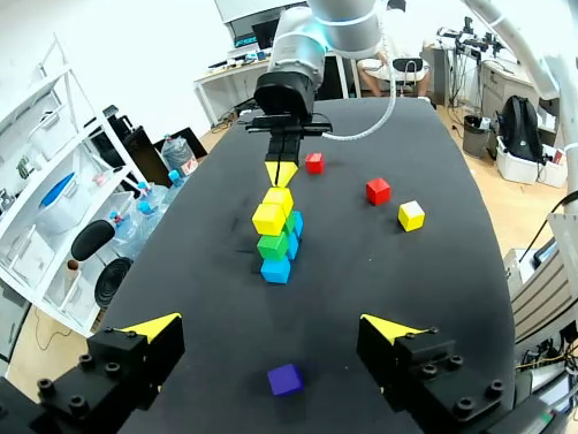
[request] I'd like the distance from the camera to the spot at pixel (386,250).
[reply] about 33.4 centimeters
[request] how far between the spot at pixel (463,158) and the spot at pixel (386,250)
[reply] about 32.4 centimeters
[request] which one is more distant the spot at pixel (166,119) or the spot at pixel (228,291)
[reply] the spot at pixel (166,119)
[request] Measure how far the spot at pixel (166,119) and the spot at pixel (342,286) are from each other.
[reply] about 269.0 centimeters
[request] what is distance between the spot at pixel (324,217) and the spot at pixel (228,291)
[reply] about 19.7 centimeters
